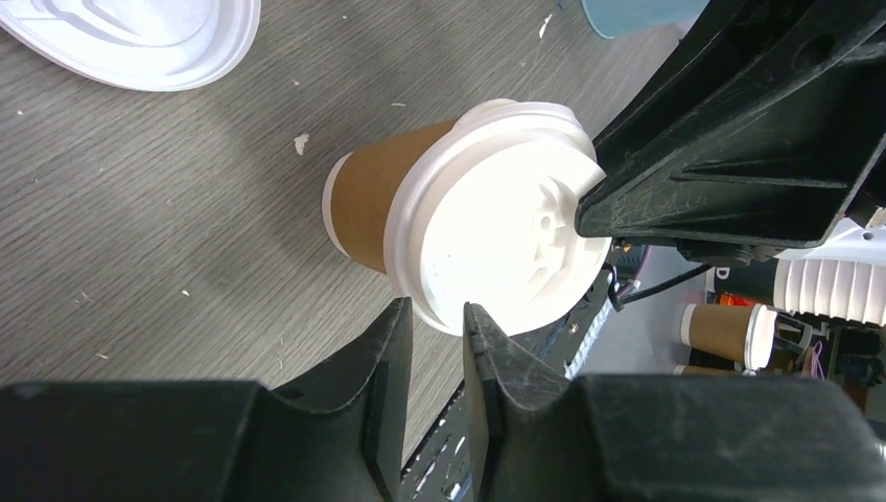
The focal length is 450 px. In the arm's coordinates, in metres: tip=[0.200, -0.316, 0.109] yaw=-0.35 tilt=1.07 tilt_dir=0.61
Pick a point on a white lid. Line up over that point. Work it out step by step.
White lid: pixel (139, 44)
Going straight down, the gripper lands at: (428, 306)
Gap right in the picture ~ -0.063 m
Gap up in the picture ~ 0.091 m
Picture right, in the arm's axes = (cos(yaw), sin(yaw)) = (cos(-0.35), sin(-0.35)) = (0.939, -0.343)
Picture up, in the arm's axes = (-sin(yaw), cos(yaw)) = (0.343, 0.939)
Move = gap right * picture right + gap up * picture up = -0.063 * (0.939, -0.343) + 0.091 * (0.343, 0.939) = (-0.028, 0.107) m
Goal = tip + move = (0.200, -0.316) + (-0.028, 0.107) = (0.172, -0.209) m
Distance to move = sqrt((-0.028)**2 + 0.107**2) = 0.111 m
Lined up to begin with (within 0.02 m)? 0.111 >= 0.02, so no
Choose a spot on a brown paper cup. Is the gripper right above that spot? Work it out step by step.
Brown paper cup: pixel (364, 180)
Going straight down, the gripper lands at: (428, 306)
Gap right in the picture ~ 0.011 m, ignoring height (the point only appears left of the landing spot because of the viewpoint)
Gap up in the picture ~ 0.046 m
Picture right, in the arm's axes = (cos(yaw), sin(yaw)) = (cos(-0.35), sin(-0.35)) = (0.939, -0.343)
Picture up, in the arm's axes = (-sin(yaw), cos(yaw)) = (0.343, 0.939)
Move = gap right * picture right + gap up * picture up = 0.011 * (0.939, -0.343) + 0.046 * (0.343, 0.939) = (0.026, 0.039) m
Goal = tip + move = (0.200, -0.316) + (0.026, 0.039) = (0.226, -0.277) m
Distance to move = sqrt(0.026**2 + 0.039**2) = 0.047 m
Lined up (within 0.02 m)? 0.047 >= 0.02, so no
